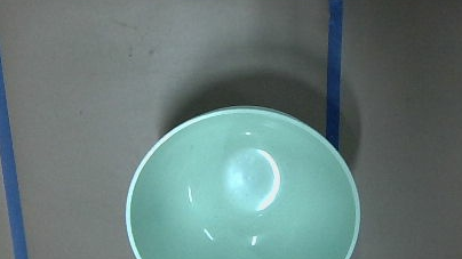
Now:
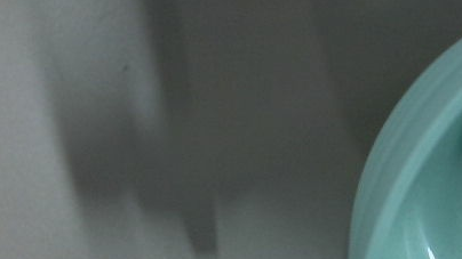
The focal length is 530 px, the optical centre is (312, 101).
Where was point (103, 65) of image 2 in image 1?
[89, 84]
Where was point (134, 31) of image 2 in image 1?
[104, 70]
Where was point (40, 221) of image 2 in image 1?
[57, 150]
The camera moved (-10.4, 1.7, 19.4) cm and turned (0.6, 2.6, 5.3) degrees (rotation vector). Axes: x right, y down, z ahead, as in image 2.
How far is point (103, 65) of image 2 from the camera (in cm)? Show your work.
Match in image 1: (89, 84)
Lens distortion: small
Corrected for the turn = (89, 84) rotated by (-0.6, -2.6, -5.3) degrees = (60, 111)
Parallax in y = 111 - 65 = 46 px
Pixels from centre = 111 - 101 = 10 px
Depth = (focal length × move down - pixels from centre × move ahead) / parallax = (530 × 1.7 - 10 × 19.4) / 46 = (901 - 194) / 46 = 707 / 46 = 15.4 cm
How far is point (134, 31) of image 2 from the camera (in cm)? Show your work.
Match in image 1: (104, 70)
Lens distortion: small
Corrected for the turn = (104, 70) rotated by (-0.6, -2.6, -5.3) degrees = (74, 96)
Parallax in y = 96 - 31 = 65 px
Pixels from centre = 96 - 101 = -5 px
Depth = (focal length × move down - pixels from centre × move ahead) / parallax = (530 × 1.7 - (-5) × 19.4) / 65 = (901 - (-97)) / 65 = 998 / 65 = 15.4 cm
